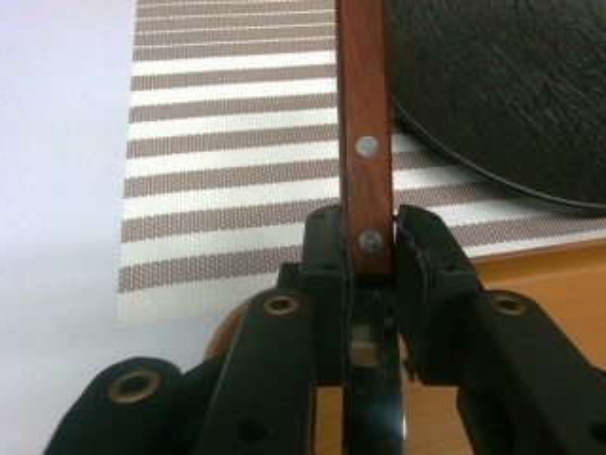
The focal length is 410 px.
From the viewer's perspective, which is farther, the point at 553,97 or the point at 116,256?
the point at 553,97

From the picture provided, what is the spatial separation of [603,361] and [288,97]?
0.622 feet

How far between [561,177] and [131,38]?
0.241m

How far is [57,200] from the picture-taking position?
19.0 centimetres

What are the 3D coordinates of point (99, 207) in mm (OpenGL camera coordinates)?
(-91, 9, -189)

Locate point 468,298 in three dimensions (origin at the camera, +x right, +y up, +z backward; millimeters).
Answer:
(30, -13, -72)

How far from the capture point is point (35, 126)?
0.688ft

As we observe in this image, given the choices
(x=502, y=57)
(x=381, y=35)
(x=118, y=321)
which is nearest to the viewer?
(x=381, y=35)

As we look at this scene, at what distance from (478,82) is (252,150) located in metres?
0.128

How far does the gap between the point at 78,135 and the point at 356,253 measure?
0.578 feet

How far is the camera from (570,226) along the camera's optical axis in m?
0.186

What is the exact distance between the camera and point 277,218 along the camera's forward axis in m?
0.187

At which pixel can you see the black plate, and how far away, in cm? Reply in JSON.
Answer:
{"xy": [574, 93], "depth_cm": 21.7}

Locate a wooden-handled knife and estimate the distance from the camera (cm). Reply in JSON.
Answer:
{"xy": [364, 143], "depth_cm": 9.5}

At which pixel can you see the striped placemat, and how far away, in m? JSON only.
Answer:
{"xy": [214, 162], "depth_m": 0.201}

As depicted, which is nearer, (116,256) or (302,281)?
(302,281)

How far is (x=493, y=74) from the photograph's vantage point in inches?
8.72

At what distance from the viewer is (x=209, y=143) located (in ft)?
0.677

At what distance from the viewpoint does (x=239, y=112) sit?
0.216 m

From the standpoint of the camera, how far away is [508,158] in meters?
0.186
